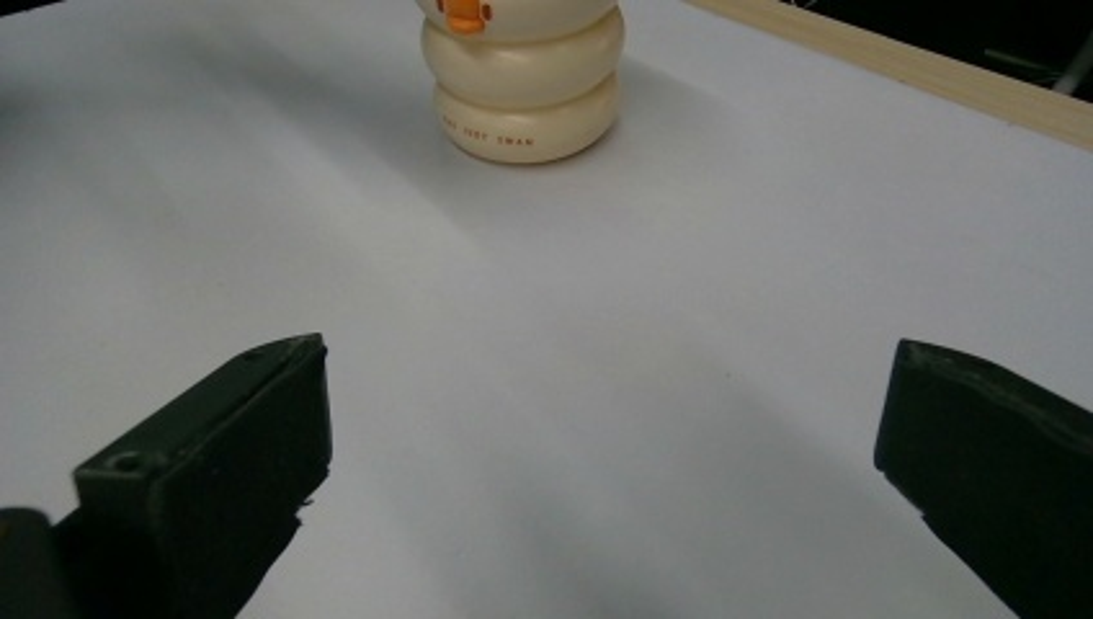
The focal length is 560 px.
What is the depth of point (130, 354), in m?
0.234
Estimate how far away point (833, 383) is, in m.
0.207
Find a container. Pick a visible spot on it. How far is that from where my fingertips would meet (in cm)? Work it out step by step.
Where the fingertips would meet: pixel (589, 342), depth ≈ 11.2 cm
Container: pixel (524, 78), depth ≈ 25.5 cm
Ahead = object depth − fingertip depth = 25.5 − 11.2 = 14.3 cm
Right of the fingertips ≈ -1.8 cm
Down from the fingertips ≈ -11.2 cm
Distance = √(ahead² + right² + down²) = √(14.3² + (-1.8)² + (-11.2)²) = 18.3 cm
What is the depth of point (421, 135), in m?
0.323
